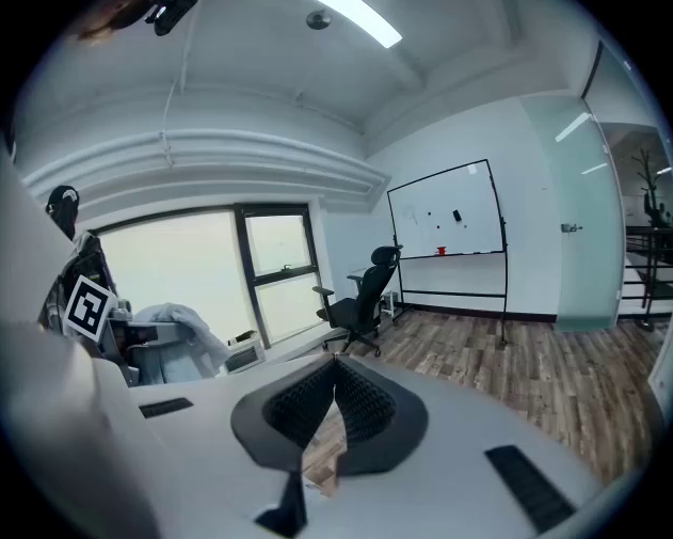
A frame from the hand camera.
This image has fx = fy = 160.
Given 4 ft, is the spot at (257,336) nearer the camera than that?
No
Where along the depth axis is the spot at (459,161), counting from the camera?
Around 4.7 ft
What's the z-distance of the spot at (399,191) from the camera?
Around 6.0 ft
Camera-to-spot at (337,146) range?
Around 6.9 ft
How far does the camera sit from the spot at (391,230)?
Around 7.7 ft
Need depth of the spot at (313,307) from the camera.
Around 7.3 ft
